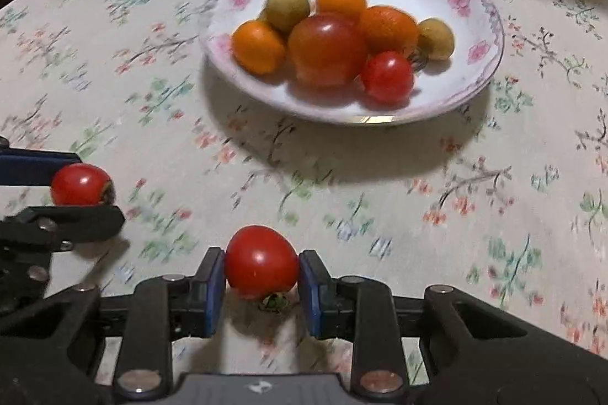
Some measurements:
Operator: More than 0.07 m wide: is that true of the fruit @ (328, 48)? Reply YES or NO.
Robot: NO
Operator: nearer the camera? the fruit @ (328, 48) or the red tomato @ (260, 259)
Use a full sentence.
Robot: Between the red tomato @ (260, 259) and the fruit @ (328, 48), the nearer to the camera turns out to be the red tomato.
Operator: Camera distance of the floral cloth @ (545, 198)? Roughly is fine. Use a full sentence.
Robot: The range from the camera to the floral cloth @ (545, 198) is 0.18 m.
